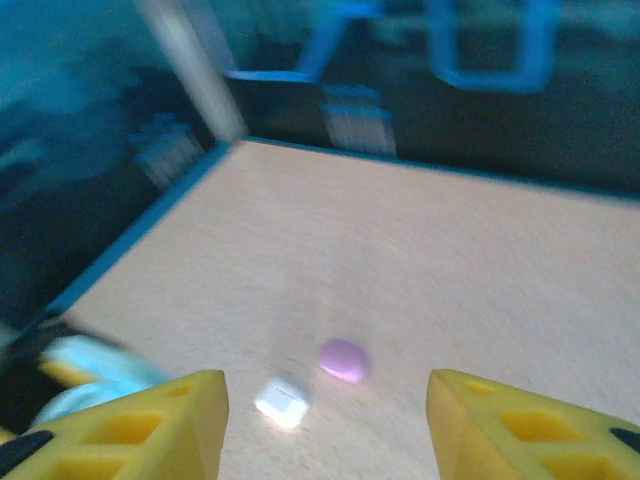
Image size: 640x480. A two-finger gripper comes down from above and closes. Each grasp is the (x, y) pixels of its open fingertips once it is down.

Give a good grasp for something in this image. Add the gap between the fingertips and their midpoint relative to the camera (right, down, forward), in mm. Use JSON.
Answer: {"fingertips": [[320, 379], [371, 347]], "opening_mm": 73, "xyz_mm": [30, 145, 474]}

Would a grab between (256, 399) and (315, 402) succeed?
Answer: Yes

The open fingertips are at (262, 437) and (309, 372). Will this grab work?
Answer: No

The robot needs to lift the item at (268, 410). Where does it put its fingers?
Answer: [[256, 392], [318, 412]]

